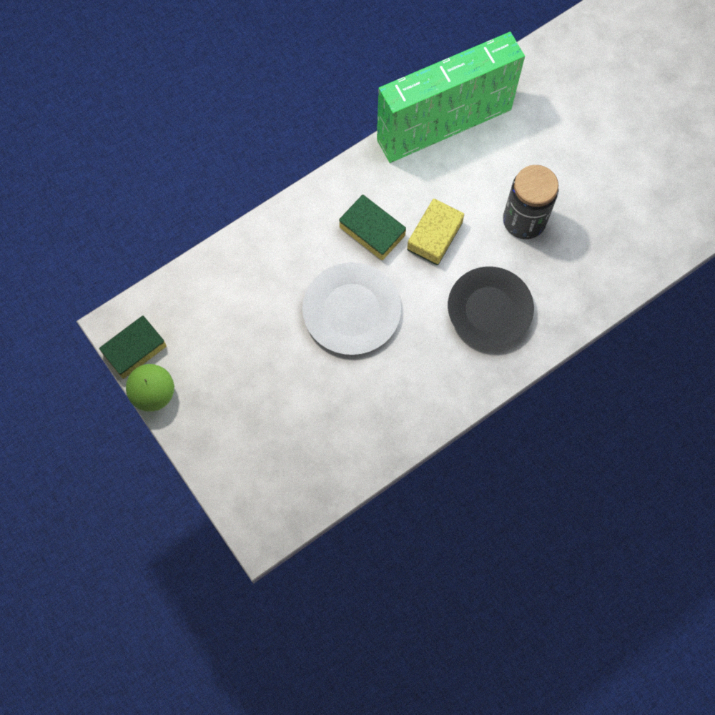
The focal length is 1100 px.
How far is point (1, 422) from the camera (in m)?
2.817
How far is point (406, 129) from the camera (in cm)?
199.3
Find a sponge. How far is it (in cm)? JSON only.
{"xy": [372, 227], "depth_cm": 200.9}
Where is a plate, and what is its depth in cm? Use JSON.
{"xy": [352, 308], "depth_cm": 199.0}
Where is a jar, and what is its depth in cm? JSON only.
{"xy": [530, 201], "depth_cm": 189.9}
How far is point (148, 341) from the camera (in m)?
1.939
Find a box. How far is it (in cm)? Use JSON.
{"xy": [448, 97], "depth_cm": 195.6}
